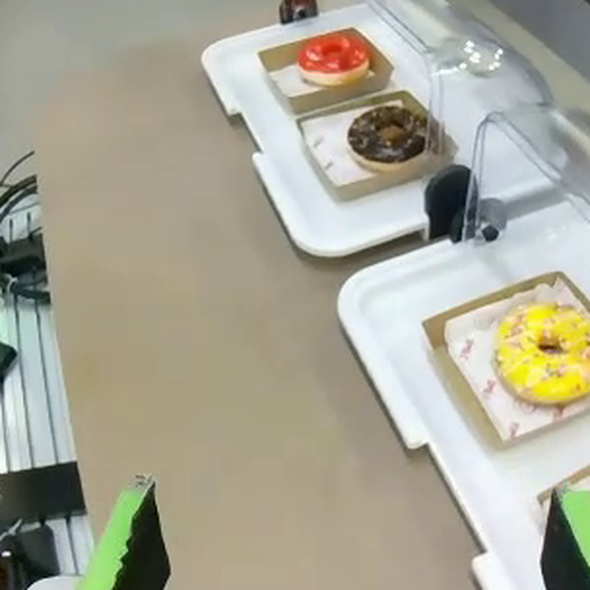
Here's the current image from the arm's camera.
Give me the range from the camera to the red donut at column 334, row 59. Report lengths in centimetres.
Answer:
The depth is 85.4 centimetres.
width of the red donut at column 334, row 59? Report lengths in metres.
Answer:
Maybe 0.089 metres.
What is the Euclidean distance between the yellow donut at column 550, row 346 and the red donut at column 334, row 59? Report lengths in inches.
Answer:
About 18.9 inches, straight-line.
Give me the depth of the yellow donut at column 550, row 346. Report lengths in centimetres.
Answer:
Estimated at 56.5 centimetres.
